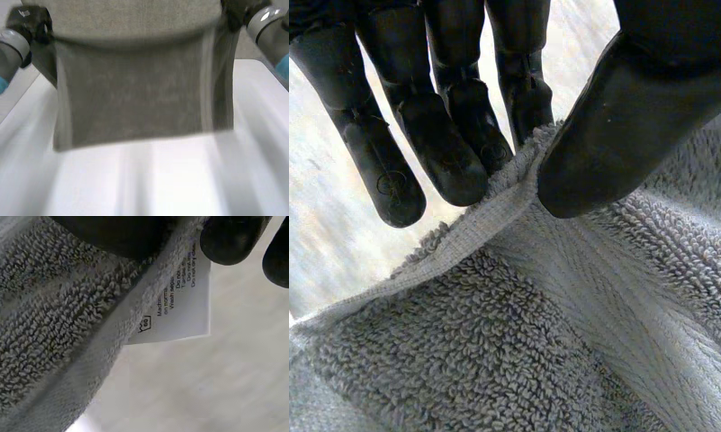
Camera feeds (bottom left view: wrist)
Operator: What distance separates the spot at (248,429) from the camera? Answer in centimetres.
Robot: The depth is 53.2 centimetres.
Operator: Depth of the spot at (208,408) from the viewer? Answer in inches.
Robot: 21.6 inches from the camera.
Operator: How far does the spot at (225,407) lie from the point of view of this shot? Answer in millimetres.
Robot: The camera is 541 millimetres from the spot at (225,407).
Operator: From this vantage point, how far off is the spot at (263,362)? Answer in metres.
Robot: That's 0.515 metres.
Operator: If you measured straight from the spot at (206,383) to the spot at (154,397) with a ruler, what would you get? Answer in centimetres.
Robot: The distance is about 9.1 centimetres.
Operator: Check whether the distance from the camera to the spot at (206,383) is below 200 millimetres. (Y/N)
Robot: N
